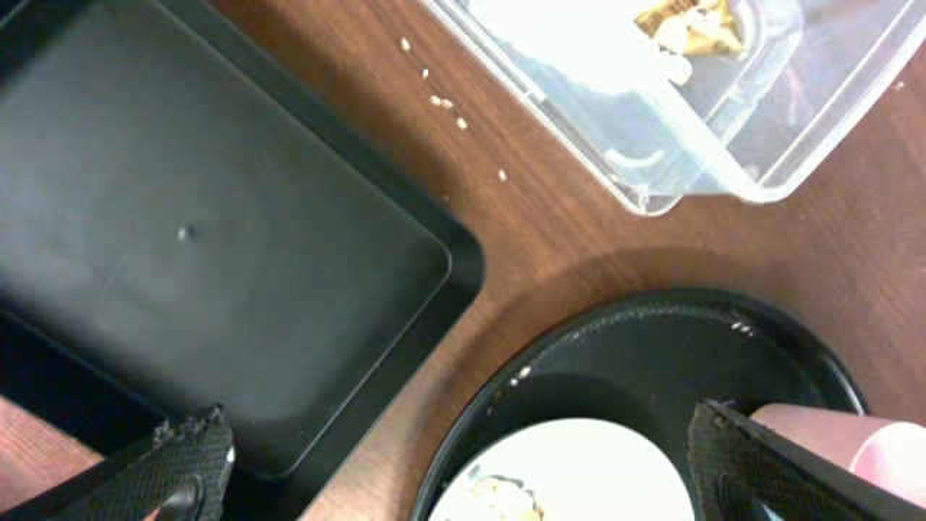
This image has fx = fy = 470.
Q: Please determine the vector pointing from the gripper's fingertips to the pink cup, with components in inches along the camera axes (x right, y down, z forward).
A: [9.4, 2.9, 6.8]
